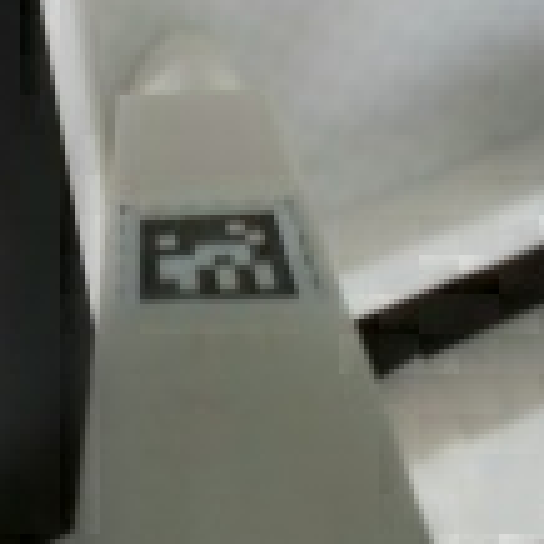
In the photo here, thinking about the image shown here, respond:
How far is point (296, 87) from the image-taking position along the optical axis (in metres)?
0.201

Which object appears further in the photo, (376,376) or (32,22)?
(376,376)

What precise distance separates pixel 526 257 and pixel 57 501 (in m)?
0.132

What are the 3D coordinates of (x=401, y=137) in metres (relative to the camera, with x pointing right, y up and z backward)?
(0.033, 0.020, -0.207)

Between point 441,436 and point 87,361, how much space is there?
9.1 cm

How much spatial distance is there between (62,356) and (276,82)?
0.228ft

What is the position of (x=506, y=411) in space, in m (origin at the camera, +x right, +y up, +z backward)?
(0.056, -0.019, -0.199)

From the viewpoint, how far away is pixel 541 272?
22.1cm

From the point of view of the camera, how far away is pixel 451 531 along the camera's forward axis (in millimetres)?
196

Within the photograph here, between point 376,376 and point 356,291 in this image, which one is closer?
point 356,291

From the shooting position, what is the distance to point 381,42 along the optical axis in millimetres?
202

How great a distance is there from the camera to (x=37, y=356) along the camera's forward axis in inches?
8.04

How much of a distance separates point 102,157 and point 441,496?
0.094 metres

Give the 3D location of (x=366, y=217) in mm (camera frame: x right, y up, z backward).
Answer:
(24, 8, -207)

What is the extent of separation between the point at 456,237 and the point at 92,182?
90 millimetres

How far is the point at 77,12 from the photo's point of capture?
18.8 centimetres

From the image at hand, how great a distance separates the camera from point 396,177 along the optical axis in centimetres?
20.8

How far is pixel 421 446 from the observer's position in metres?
0.197

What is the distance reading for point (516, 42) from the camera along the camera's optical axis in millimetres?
207

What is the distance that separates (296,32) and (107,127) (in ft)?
0.163
